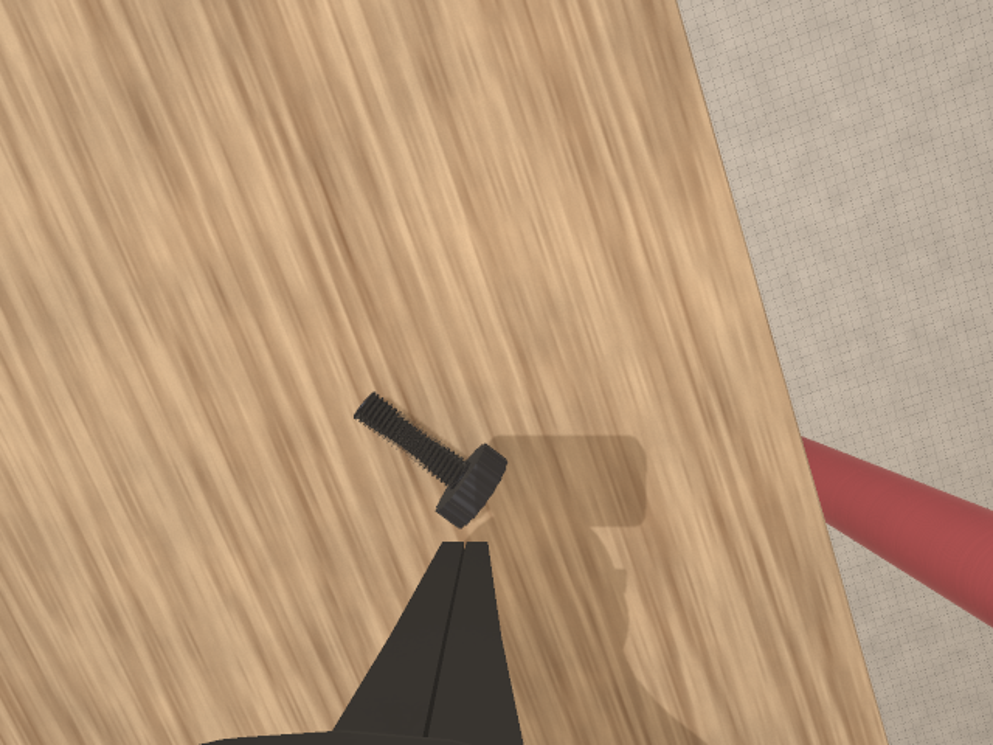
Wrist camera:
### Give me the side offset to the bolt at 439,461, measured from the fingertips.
0.019 m left, roughly.

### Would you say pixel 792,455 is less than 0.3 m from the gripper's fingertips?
yes

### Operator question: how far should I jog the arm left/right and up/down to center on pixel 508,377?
Just 0.012 m right and 0.031 m up.

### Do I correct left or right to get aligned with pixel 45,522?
The answer is left.

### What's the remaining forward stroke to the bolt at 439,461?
Approx. 0.083 m.

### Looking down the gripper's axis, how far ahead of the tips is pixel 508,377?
Looks like 0.109 m.

